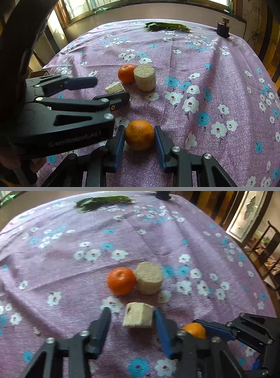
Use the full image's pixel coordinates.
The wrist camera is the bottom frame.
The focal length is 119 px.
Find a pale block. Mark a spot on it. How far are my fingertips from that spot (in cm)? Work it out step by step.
Where the fingertips would meet: at (132, 309), depth ≈ 13.1 cm
Pale block: at (138, 316), depth ≈ 10.4 cm
Forward = object depth - fingertip depth = 10.4 - 13.1 = -2.7 cm
Right of the fingertips ≈ 0.5 cm
Down from the fingertips ≈ -0.1 cm
Distance = √(forward² + right² + down²) = √((-2.7)² + 0.5² + (-0.1)²) = 2.7 cm
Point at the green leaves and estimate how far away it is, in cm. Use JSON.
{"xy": [102, 202], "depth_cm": 30.7}
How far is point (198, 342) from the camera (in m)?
0.071
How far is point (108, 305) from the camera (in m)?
0.139
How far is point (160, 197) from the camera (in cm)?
39.3
